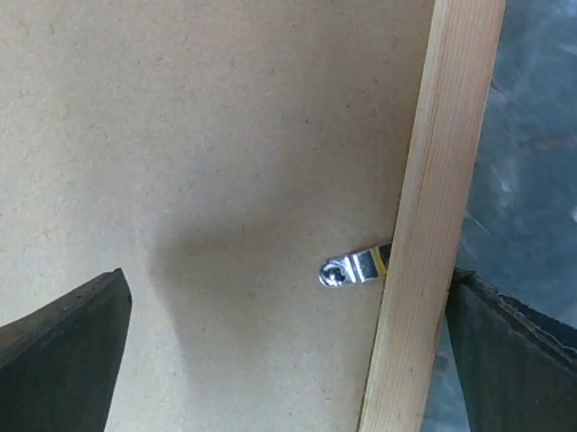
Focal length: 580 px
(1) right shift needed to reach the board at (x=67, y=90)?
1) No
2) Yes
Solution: 1)
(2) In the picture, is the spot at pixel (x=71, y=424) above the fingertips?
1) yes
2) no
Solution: 2)
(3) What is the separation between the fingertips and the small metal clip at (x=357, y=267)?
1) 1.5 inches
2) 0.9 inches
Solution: 2)
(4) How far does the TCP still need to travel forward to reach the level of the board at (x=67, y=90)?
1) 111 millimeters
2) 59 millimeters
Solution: 2)
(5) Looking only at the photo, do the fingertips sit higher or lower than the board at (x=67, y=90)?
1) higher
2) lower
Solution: 2)
